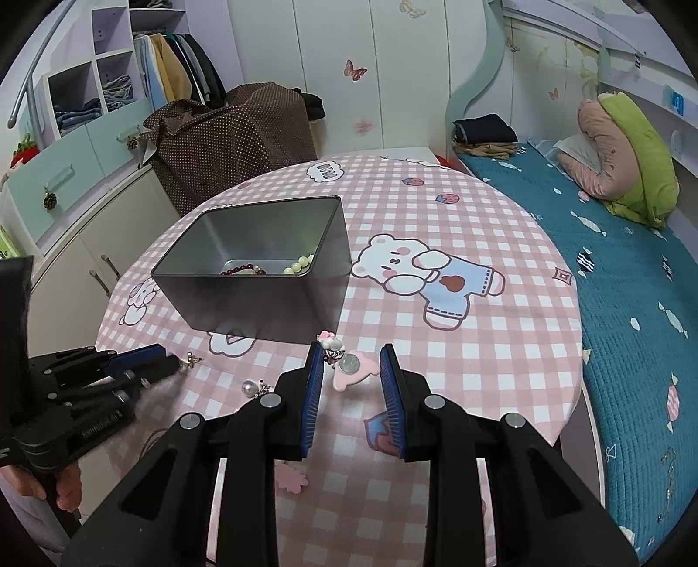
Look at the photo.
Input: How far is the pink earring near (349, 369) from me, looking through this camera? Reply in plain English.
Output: The camera is separated from the pink earring near (349, 369) by 12.5 centimetres.
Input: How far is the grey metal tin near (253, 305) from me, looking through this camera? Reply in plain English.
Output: The camera is separated from the grey metal tin near (253, 305) by 16.7 centimetres.
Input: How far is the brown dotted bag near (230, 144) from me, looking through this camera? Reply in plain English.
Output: The camera is separated from the brown dotted bag near (230, 144) by 71.3 centimetres.
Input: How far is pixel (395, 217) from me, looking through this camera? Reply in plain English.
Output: The camera is separated from pixel (395, 217) by 29.4 centimetres.
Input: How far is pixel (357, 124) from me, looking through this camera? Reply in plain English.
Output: The camera is separated from pixel (357, 124) by 132.2 centimetres.
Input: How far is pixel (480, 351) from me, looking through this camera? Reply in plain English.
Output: The camera is separated from pixel (480, 351) by 16.4 centimetres.
